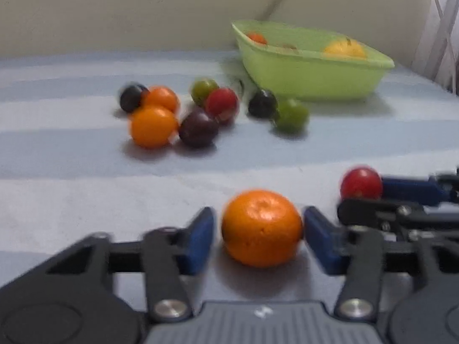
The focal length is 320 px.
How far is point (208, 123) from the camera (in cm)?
21.7
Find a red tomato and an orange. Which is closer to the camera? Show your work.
Red tomato: at (362, 182), depth ≈ 18.1 cm
Orange: at (261, 229), depth ≈ 13.0 cm
Comparison: 13.0 < 18.1
Answer: orange
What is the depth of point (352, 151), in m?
0.253
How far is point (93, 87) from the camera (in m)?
0.286
